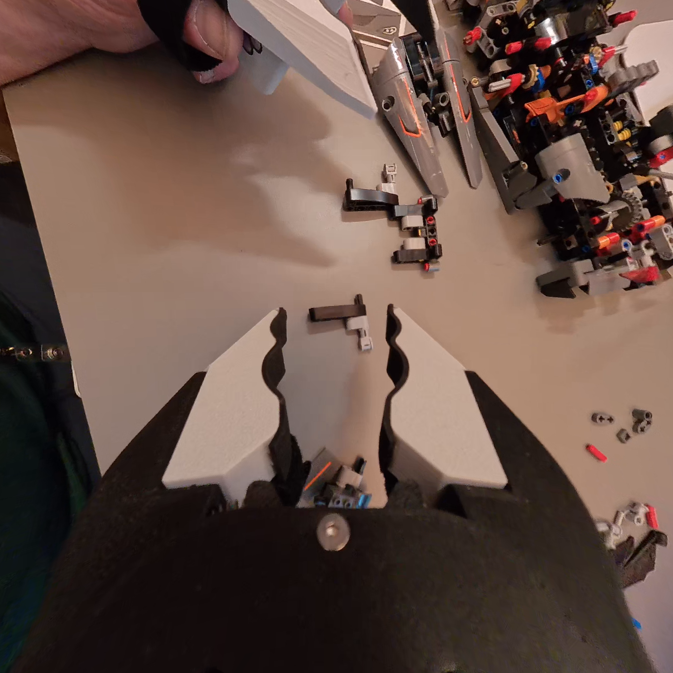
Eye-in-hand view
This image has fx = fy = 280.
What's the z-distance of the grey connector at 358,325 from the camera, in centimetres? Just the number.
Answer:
19.1
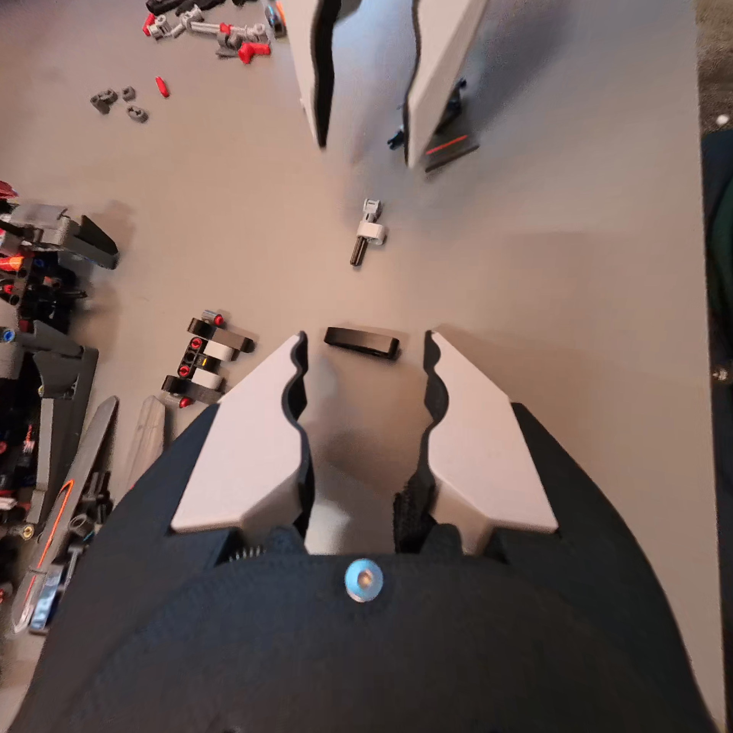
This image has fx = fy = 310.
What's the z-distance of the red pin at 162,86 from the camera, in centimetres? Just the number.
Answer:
21.3
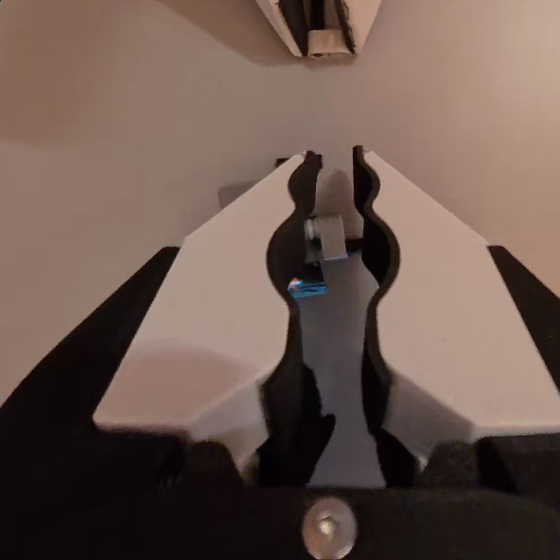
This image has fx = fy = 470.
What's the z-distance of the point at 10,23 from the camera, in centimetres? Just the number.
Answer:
17.7
